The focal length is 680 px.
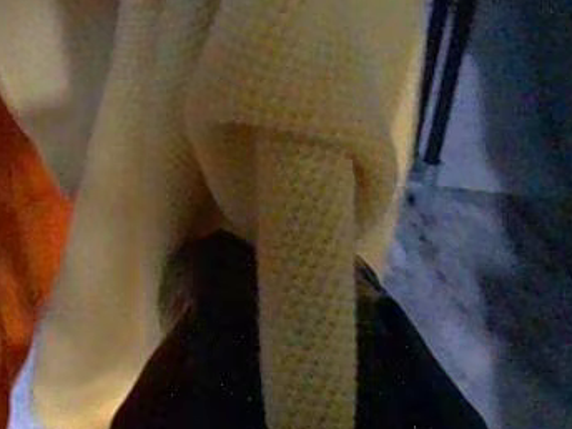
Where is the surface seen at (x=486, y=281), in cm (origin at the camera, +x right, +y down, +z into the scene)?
(21.0, 7.2, 73.0)

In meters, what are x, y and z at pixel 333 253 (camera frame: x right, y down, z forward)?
(0.004, 0.004, 0.061)

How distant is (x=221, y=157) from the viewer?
6.7 centimetres

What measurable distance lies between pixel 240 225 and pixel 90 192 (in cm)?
4.0

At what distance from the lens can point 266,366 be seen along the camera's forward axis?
6.0 cm

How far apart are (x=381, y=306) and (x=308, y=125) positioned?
2.1 cm

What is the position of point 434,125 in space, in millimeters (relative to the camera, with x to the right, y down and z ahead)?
(154, -93, 730)

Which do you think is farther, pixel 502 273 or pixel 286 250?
pixel 502 273

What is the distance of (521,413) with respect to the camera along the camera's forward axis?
2.200 ft

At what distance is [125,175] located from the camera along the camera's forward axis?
0.321 feet

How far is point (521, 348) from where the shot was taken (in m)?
0.698

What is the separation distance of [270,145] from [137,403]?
2.6cm

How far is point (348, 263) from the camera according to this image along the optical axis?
62 mm

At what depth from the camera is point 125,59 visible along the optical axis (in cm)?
8.7

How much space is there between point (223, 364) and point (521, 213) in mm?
749

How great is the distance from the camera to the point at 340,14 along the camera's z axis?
0.207 ft

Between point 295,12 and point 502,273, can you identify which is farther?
point 502,273

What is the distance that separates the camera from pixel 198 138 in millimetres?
68

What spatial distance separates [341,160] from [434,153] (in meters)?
0.689

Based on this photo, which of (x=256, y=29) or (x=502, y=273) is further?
(x=502, y=273)

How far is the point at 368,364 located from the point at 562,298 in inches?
28.20
